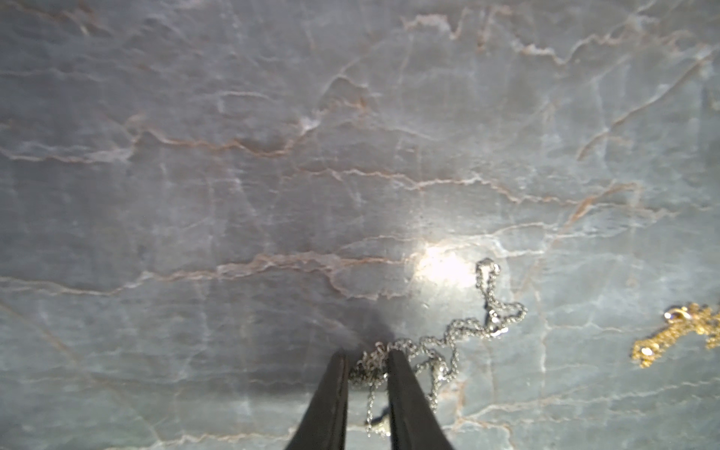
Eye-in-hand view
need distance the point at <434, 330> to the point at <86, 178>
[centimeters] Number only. 11.9
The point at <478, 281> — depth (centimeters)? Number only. 9.2
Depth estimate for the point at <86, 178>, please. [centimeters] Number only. 7.2
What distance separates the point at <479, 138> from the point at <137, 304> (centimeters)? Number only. 12.1
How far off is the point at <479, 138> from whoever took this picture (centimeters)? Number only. 7.8
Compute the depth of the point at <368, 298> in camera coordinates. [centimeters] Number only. 9.0
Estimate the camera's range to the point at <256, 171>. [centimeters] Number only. 7.5
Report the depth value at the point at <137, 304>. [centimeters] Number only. 8.3
